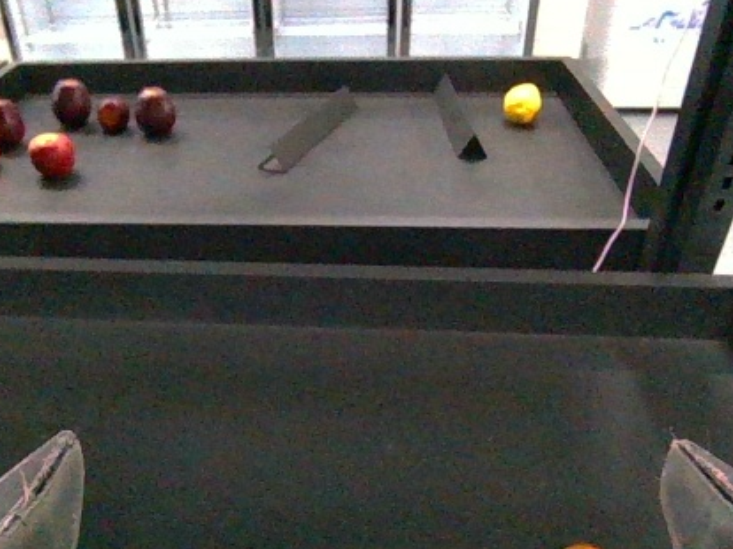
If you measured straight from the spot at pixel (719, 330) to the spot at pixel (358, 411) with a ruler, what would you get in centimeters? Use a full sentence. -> The vector from the spot at pixel (719, 330) to the spot at pixel (358, 411) has a length of 42.7 cm.
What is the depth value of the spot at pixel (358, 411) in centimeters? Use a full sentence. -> The camera sees the spot at pixel (358, 411) at a depth of 70.3 cm.
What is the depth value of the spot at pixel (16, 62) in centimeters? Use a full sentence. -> The estimated depth of the spot at pixel (16, 62) from the camera is 142.6 cm.
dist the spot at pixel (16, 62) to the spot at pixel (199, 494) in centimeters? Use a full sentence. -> Taking depth into account, the spot at pixel (16, 62) and the spot at pixel (199, 494) are 118.9 cm apart.
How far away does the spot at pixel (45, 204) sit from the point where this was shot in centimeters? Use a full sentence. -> The spot at pixel (45, 204) appears at a camera distance of 103.9 cm.
